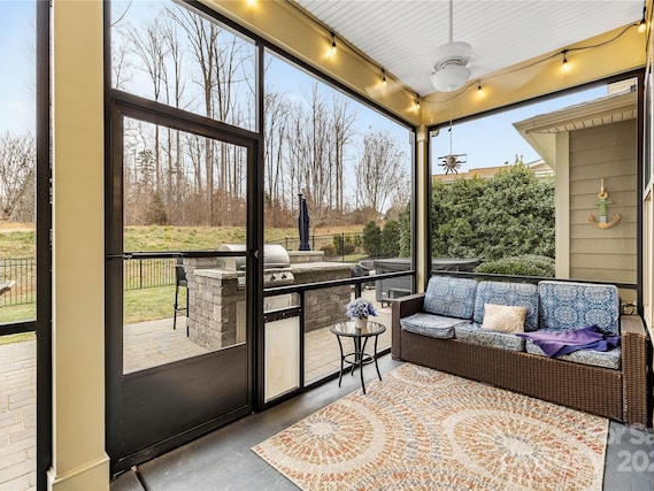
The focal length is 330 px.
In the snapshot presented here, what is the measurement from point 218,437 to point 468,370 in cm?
239

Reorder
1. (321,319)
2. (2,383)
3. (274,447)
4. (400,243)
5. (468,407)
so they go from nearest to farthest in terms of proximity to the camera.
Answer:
(2,383), (274,447), (468,407), (321,319), (400,243)

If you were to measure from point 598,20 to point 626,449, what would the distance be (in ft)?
12.1

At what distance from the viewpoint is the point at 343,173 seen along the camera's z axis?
368cm

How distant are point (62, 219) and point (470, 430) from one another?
116 inches

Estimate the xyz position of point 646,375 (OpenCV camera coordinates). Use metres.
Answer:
(2.44, 0.99, 2.45)

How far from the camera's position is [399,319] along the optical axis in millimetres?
3870

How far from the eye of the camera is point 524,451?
2174 millimetres

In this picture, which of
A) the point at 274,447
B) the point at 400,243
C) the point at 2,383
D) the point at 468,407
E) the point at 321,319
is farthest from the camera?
the point at 400,243

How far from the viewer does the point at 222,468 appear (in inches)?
82.2

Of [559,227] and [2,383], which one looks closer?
[2,383]

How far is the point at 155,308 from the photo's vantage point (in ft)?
7.42

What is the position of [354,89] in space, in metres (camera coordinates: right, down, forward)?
(0.31, -1.74, 3.67)

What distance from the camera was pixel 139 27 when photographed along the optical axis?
86.5 inches

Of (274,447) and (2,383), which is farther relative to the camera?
(274,447)

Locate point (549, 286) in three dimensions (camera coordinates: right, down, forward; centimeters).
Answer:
(240, 45, 348)

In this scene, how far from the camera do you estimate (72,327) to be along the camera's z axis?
1.79 meters

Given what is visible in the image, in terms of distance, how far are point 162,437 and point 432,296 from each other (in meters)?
3.15

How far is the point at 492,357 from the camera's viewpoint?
10.4 feet

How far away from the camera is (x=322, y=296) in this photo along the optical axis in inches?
136

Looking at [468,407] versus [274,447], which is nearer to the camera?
[274,447]

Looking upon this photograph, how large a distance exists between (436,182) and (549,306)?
216 cm

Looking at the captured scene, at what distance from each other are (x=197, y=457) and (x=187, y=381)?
19.0 inches
